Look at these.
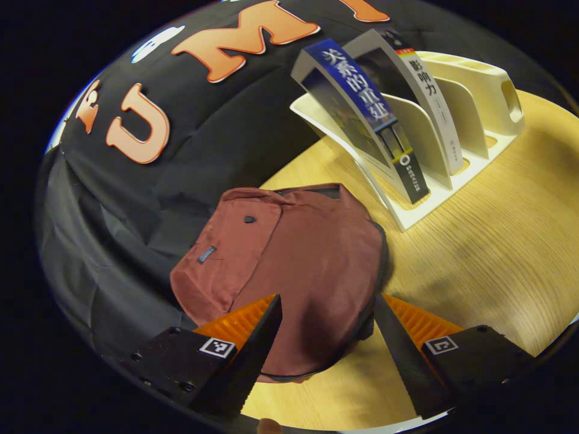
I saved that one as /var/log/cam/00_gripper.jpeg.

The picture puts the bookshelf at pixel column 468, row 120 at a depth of 13 cm.
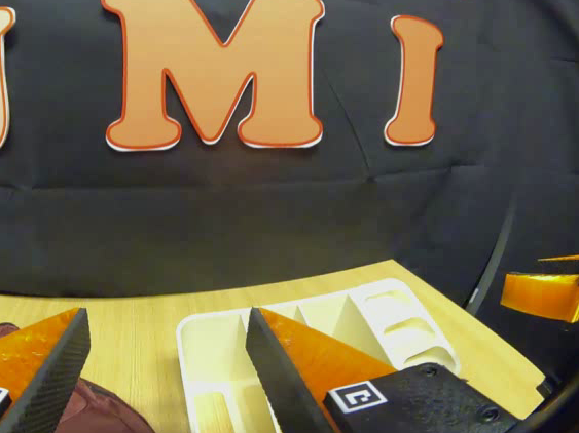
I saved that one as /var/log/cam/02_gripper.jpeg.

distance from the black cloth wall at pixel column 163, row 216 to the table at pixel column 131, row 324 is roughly 26 cm
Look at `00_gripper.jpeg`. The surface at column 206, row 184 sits 62 cm from the camera.
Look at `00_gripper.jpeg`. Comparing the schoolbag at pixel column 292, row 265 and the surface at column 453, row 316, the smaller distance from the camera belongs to the surface at column 453, row 316.
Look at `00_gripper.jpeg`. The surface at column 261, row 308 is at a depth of 12 cm.
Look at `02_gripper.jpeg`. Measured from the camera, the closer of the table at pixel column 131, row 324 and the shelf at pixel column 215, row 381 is the shelf.
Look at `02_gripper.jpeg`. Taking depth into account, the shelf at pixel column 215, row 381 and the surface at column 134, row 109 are 50 cm apart.
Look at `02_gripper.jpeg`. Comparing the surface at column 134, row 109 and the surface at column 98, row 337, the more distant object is the surface at column 98, row 337.
